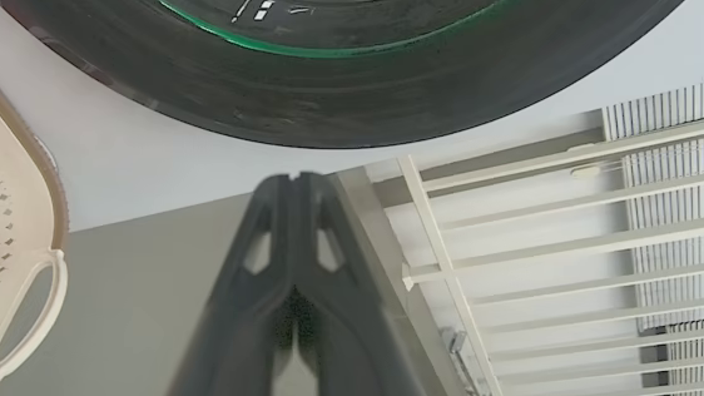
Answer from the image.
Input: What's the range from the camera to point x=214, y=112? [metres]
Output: Maybe 0.420 metres.
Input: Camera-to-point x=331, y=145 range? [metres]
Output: Point x=331, y=145 sits about 0.443 metres away.
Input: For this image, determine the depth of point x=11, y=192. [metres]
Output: Close to 0.496 metres.
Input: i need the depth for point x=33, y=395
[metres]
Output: I'd estimate 0.629 metres.
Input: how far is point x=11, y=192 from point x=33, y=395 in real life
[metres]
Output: That's roughly 0.253 metres.
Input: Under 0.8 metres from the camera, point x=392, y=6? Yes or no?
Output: yes
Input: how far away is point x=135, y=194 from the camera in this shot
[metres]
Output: The camera is 0.525 metres from point x=135, y=194.
